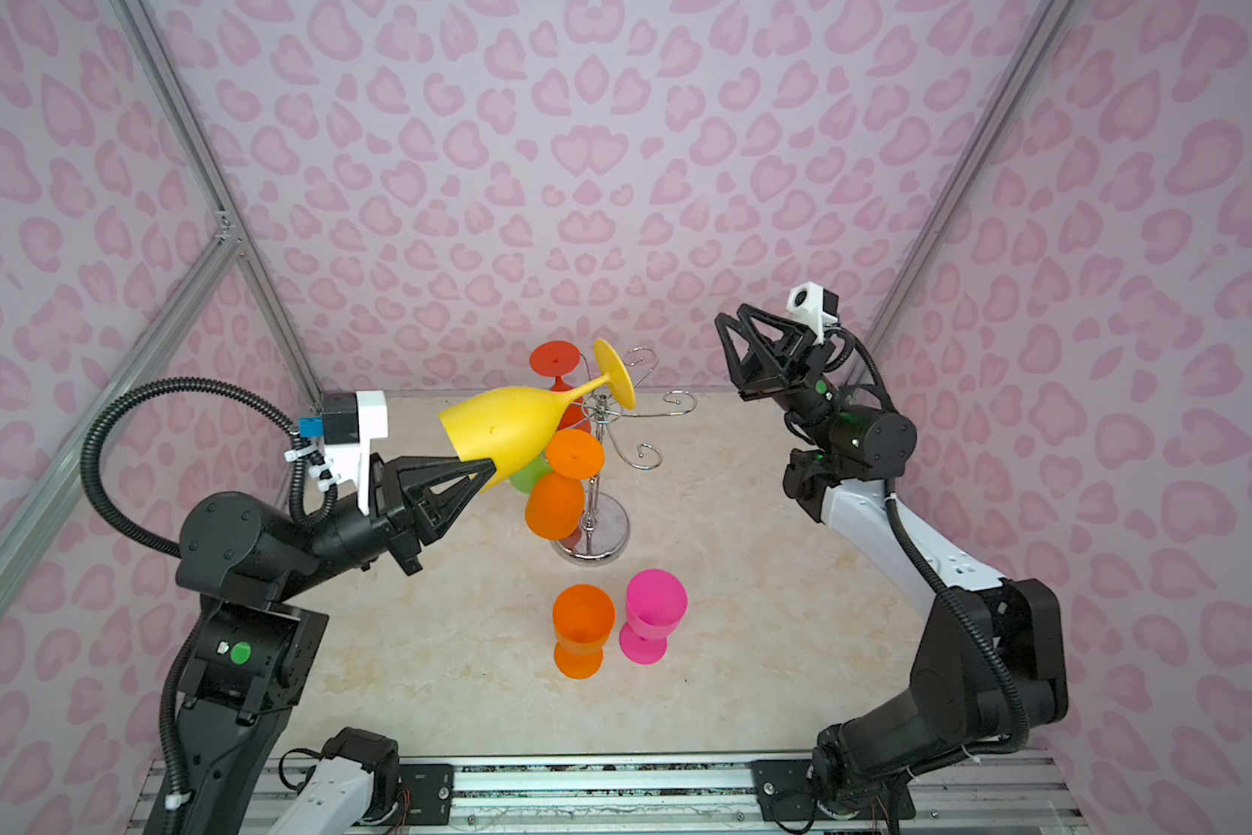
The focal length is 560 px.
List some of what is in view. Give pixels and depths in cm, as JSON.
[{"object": "pink plastic wine glass", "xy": [654, 598], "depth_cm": 76.1}]
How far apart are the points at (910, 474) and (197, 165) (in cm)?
134.3
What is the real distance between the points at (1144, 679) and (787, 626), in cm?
40.1
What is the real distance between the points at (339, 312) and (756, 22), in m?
0.835
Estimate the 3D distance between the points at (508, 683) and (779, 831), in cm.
40.2
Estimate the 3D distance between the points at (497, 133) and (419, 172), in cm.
14.3
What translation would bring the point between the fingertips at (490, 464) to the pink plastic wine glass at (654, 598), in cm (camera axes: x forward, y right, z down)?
27.7, 19.2, 19.5
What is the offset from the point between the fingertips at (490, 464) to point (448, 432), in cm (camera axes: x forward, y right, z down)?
-1.0, -3.4, -2.7
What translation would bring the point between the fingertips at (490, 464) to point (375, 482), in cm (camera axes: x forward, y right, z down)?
-3.0, -9.0, 1.4
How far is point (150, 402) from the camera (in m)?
0.374
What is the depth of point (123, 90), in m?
0.727
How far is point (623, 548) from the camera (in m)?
0.979
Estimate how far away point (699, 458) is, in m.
1.112
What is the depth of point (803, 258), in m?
1.021
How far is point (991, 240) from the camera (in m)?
0.877
